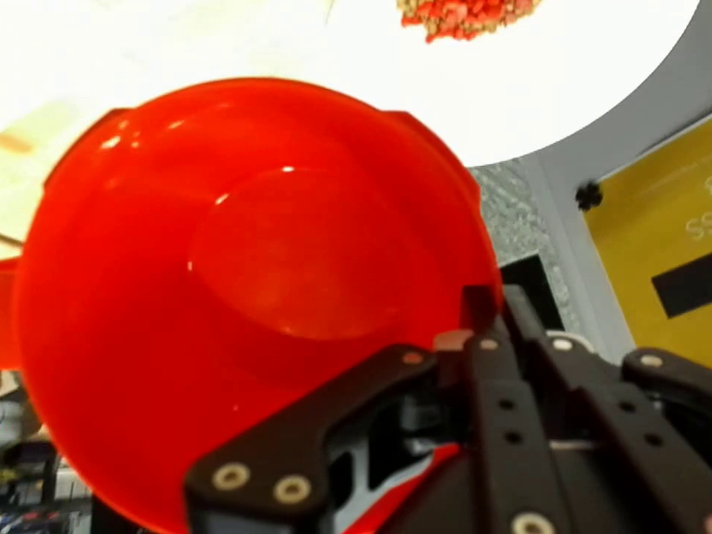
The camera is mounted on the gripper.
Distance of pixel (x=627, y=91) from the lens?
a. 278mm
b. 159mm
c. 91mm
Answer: a.
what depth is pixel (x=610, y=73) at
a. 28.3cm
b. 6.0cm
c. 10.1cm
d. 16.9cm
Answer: a.
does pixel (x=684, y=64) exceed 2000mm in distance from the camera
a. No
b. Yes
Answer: a.
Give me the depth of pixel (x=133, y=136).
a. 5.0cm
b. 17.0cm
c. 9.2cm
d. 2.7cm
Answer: b.
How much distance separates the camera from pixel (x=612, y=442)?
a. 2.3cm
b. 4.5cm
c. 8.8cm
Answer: c.
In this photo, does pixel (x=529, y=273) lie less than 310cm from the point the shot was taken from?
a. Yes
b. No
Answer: a.
